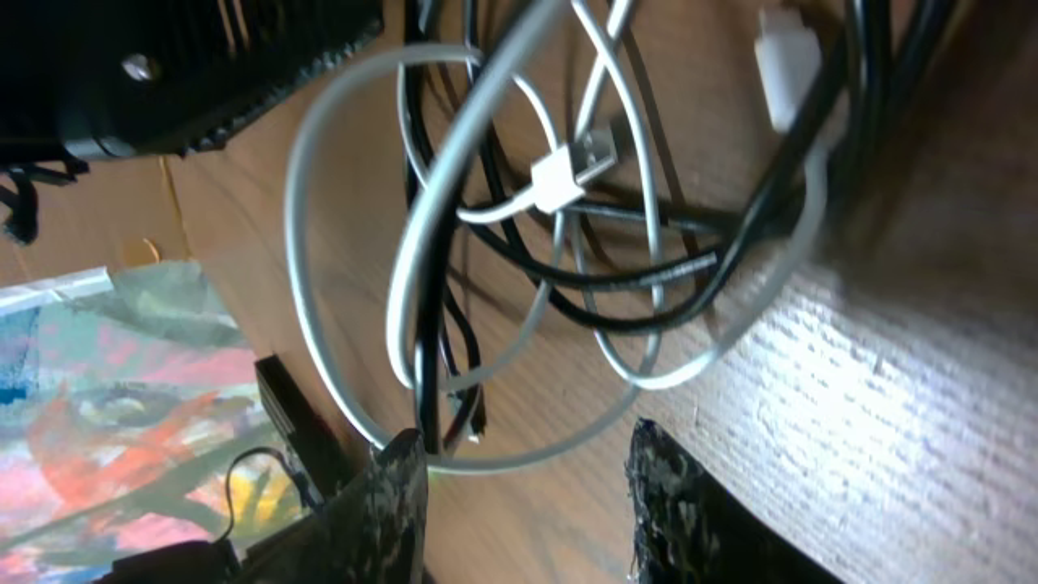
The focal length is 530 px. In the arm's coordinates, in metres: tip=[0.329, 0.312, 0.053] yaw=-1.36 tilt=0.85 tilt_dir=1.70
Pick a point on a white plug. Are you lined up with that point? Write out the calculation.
White plug: pixel (787, 47)
Where the gripper would land if it went straight down: (691, 374)
Offset right in the image ≈ 0.011 m
Offset up in the image ≈ 0.073 m
Image right, in the arm's axes = (cos(yaw), sin(yaw)) = (cos(-1.36), sin(-1.36)) = (0.209, -0.978)
Image up, in the arm's axes = (-sin(yaw), cos(yaw)) = (0.978, 0.209)
Move = offset right · image right + offset up · image up = 0.011 · (0.209, -0.978) + 0.073 · (0.978, 0.209) = (0.074, 0.004) m
New position = tip + move = (0.329, 0.312) + (0.074, 0.004) = (0.403, 0.316) m
Length of the move = √(0.074² + 0.004²) = 0.074 m
Lined up (within 0.02 m)? 0.074 ≥ 0.02, so no
